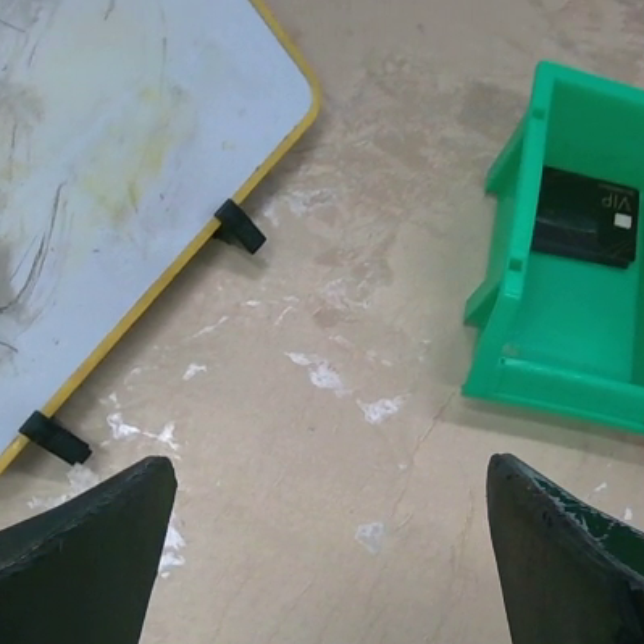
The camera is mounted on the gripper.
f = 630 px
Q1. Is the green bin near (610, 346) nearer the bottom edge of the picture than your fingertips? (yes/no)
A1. No.

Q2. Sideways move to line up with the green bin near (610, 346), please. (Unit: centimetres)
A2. 16.2 cm to the right, more or less.

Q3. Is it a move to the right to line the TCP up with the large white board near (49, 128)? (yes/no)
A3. no

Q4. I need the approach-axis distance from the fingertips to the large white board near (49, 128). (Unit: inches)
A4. Something like 7.9 in.

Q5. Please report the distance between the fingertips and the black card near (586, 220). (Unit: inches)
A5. The gap is 12.5 in.

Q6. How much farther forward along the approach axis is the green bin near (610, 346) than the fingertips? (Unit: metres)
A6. About 0.185 m.

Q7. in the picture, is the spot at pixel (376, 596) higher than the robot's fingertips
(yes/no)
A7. No.

